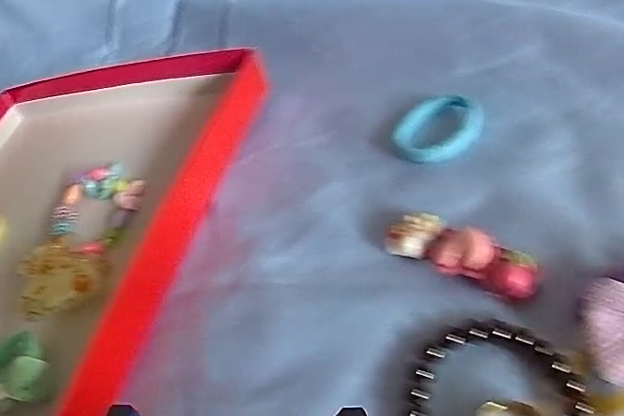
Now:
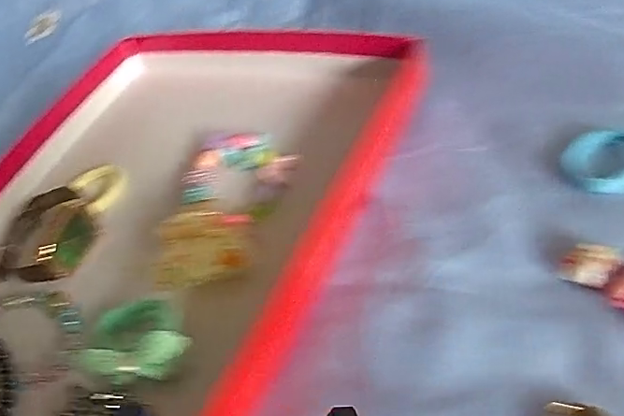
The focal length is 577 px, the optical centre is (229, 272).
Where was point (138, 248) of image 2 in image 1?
[13, 286]
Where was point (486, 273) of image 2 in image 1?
[311, 261]
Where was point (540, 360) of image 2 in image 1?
[363, 338]
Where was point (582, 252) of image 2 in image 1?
[407, 225]
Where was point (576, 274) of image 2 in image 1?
[403, 247]
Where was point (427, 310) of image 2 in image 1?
[256, 305]
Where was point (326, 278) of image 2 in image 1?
[168, 288]
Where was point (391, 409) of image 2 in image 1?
[221, 403]
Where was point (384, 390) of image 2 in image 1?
[215, 386]
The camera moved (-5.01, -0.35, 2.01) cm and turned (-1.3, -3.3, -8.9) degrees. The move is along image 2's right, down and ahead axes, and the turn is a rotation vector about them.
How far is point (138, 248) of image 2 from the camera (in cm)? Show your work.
Same point in image 1: (13, 286)
Lens distortion: too large to triangulate
Estimated depth ≈ 26.9 cm
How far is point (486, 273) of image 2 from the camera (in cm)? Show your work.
Same point in image 1: (311, 261)
Lens distortion: too large to triangulate
Estimated depth ≈ 19.6 cm
